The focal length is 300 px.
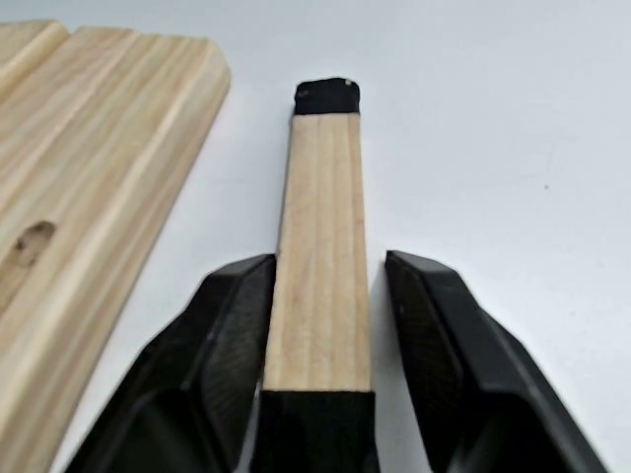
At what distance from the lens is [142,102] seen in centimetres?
11.2

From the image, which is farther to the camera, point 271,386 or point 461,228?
point 461,228

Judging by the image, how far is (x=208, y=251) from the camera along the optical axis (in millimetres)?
103

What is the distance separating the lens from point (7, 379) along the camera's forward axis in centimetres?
6.6

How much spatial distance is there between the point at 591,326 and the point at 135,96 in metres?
0.173

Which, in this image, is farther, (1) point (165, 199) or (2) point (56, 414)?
(1) point (165, 199)

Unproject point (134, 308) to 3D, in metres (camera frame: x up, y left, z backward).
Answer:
(-0.018, 0.059, -0.096)

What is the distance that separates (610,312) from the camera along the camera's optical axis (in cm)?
8.9

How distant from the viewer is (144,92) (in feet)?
0.379

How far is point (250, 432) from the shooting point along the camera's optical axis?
0.075m

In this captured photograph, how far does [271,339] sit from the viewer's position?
3.14 inches

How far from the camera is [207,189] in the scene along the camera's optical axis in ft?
0.387

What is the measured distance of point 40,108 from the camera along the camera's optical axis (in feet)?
0.356

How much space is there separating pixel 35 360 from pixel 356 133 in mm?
118

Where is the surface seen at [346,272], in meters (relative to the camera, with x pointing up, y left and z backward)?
(-0.006, -0.008, -0.089)

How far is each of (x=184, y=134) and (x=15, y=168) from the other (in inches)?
2.11

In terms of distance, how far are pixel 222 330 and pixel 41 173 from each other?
0.284 ft

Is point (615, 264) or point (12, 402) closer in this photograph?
point (12, 402)

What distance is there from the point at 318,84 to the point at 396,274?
94 millimetres

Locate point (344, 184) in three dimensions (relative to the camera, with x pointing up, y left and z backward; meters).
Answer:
(0.024, -0.009, -0.105)
